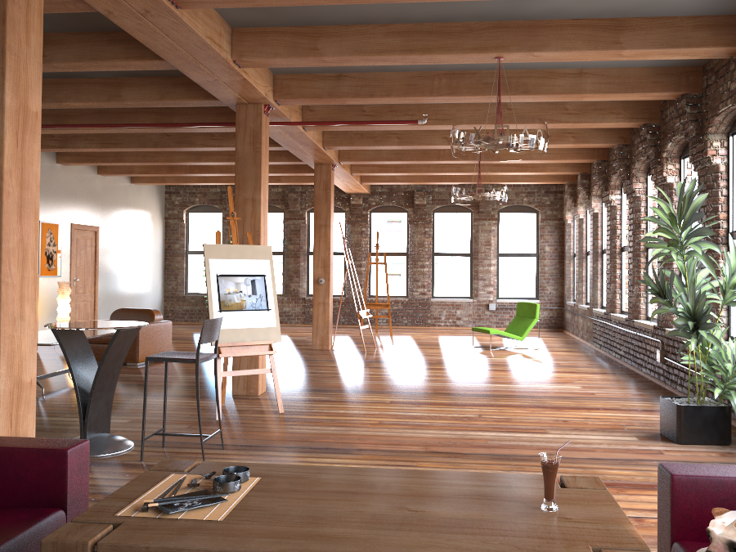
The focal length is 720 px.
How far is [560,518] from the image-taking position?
2.34m

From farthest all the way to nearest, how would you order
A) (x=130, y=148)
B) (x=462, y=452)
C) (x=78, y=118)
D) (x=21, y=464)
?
(x=130, y=148), (x=78, y=118), (x=462, y=452), (x=21, y=464)

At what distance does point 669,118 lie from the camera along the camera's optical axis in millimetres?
8190

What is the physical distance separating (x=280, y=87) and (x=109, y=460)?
13.8ft

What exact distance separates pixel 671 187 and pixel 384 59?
4.24m

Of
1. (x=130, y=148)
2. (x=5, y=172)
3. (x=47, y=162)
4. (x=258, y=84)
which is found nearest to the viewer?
(x=5, y=172)

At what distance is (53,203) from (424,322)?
8239 mm

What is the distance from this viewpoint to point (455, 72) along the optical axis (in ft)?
24.2

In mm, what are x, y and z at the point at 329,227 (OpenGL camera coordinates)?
(-643, 801, -11995)

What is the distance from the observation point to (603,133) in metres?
10.0

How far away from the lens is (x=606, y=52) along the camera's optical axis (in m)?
5.83

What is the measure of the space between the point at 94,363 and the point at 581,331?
1056cm

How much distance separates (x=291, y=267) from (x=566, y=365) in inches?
326

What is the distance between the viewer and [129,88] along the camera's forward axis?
306 inches

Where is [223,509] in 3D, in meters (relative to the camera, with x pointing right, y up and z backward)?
(-0.47, -0.76, -2.38)

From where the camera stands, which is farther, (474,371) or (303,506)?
(474,371)

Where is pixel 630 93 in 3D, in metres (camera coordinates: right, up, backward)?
(2.62, 1.82, -7.18)

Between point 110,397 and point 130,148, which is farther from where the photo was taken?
point 130,148

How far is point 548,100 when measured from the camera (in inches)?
295

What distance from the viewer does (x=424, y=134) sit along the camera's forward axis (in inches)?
407

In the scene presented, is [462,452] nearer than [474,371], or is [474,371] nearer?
[462,452]

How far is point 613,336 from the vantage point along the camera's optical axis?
36.8ft

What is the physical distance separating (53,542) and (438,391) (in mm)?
6191
